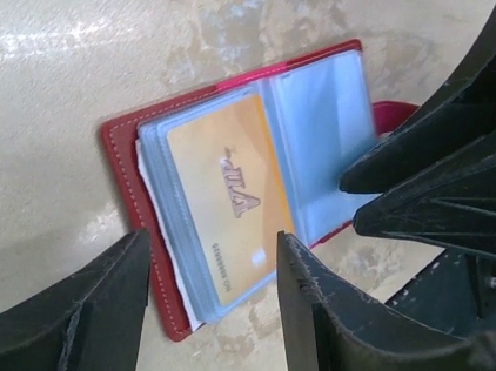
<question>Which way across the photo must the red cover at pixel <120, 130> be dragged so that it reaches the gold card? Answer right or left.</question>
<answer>right</answer>
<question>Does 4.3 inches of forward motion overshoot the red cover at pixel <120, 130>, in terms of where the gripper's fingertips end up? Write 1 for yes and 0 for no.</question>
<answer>1</answer>
